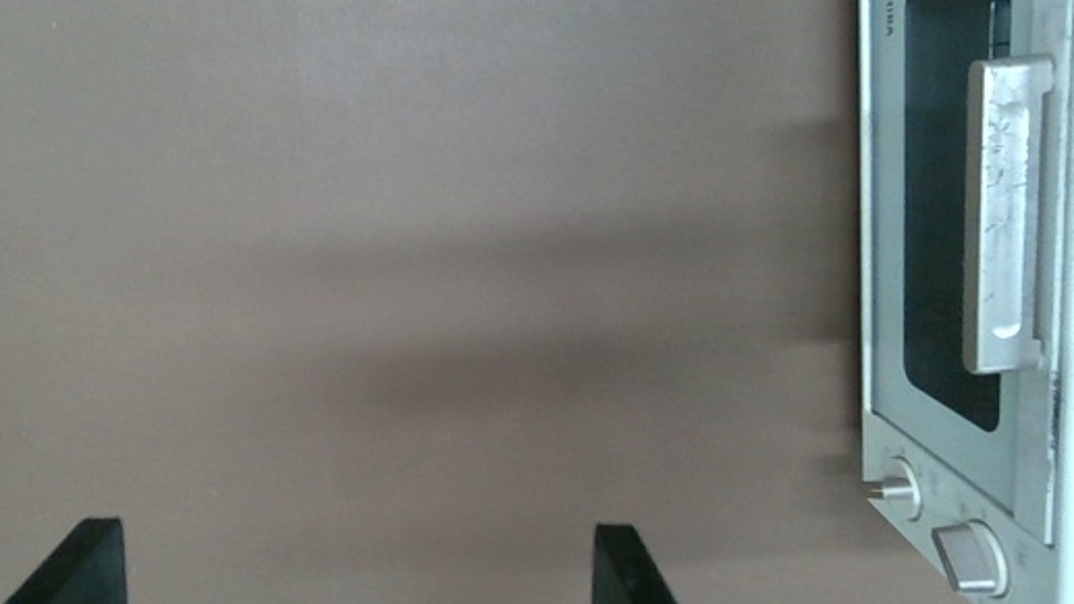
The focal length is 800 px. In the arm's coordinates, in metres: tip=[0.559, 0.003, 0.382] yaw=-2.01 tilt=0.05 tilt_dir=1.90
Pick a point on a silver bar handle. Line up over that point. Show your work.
Silver bar handle: pixel (1008, 88)
Going straight down, the gripper lands at: (432, 236)
Gap right in the picture ≈ 0.242 m
Gap up in the picture ≈ 0.085 m
Picture right, in the arm's axes = (cos(yaw), sin(yaw)) = (cos(-2.01), sin(-2.01)) = (-0.425, -0.905)
Picture up, in the arm's axes = (-sin(yaw), cos(yaw)) = (0.905, -0.425)
Move = gap right · picture right + gap up · picture up = 0.242 · (-0.425, -0.905) + 0.085 · (0.905, -0.425) = (-0.026, -0.255) m
New position = tip + move = (0.559, 0.003) + (-0.026, -0.255) = (0.533, -0.252) m
Distance to move = √((-0.026)² + (-0.255)²) = 0.256 m
Lined up before moving (within 0.02 m)? 0.256 ≥ 0.02, so no
